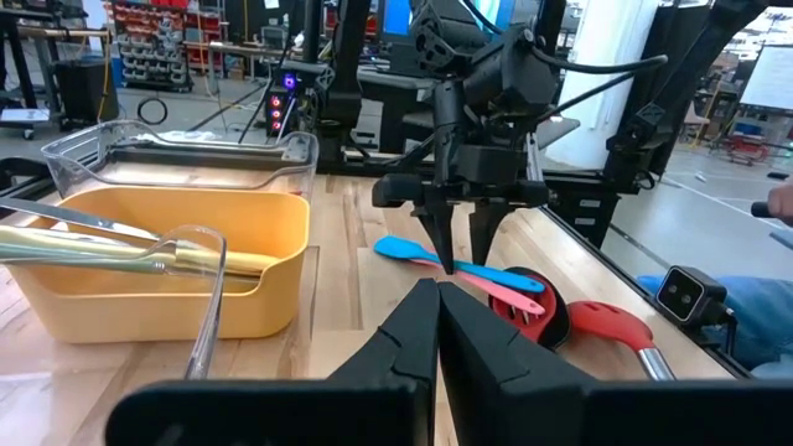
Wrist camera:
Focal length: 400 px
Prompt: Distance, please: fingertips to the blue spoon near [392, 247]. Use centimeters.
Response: 38.5

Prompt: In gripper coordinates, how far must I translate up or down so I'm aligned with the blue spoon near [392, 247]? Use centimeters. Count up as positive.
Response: -13.6

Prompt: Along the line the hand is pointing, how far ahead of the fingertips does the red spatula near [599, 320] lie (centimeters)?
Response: 22.0

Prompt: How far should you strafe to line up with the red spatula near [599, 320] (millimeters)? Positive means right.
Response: 172

